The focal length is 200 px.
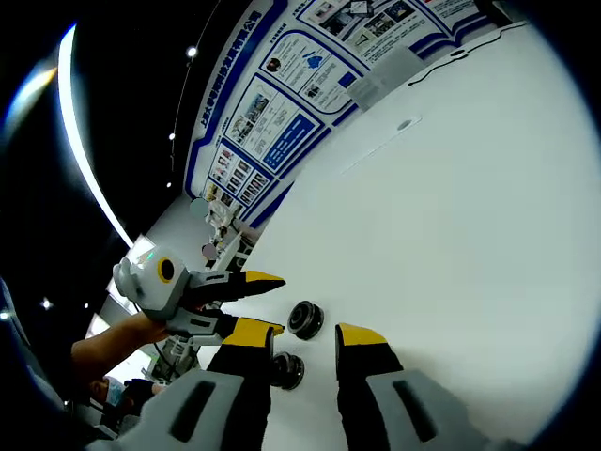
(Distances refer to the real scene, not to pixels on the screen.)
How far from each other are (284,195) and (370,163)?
112.58 inches

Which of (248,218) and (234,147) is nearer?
(234,147)

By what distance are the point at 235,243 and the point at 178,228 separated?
2.664m

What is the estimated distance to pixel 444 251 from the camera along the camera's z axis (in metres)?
0.130

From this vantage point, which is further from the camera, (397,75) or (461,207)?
(397,75)

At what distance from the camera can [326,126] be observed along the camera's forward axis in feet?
6.724

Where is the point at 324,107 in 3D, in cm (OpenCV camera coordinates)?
(21.9, -137.3, 186.8)

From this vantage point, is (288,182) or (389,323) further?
(288,182)

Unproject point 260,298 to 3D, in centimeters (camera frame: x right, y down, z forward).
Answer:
(-9.1, 13.6, 39.1)

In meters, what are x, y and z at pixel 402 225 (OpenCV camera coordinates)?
(0.103, -0.007, 0.192)

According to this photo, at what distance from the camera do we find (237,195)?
3.514 meters

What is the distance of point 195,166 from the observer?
3225mm

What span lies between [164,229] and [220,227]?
2.483 meters

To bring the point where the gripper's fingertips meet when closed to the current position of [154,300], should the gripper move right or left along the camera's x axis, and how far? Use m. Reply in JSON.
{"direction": "left", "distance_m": 0.160}

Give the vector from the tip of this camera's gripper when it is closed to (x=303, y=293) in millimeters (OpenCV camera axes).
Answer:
(-5, 23, 143)

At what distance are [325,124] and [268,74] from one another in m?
0.904

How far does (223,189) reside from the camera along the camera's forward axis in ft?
11.430

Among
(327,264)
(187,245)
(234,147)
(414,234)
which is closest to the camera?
(414,234)

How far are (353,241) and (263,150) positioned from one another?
267.8cm

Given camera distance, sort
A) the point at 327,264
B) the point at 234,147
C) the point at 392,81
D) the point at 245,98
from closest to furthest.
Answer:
1. the point at 327,264
2. the point at 392,81
3. the point at 245,98
4. the point at 234,147

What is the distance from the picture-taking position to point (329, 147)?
93.5cm

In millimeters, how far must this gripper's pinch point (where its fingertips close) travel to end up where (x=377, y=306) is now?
66

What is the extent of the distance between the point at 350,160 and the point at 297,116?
6.390 feet

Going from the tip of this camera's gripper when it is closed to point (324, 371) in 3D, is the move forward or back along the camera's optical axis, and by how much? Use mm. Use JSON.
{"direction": "forward", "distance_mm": 22}

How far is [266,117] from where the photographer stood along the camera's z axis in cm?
215.1

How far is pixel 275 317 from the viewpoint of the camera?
288 millimetres

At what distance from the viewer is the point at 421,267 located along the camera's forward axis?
0.466ft
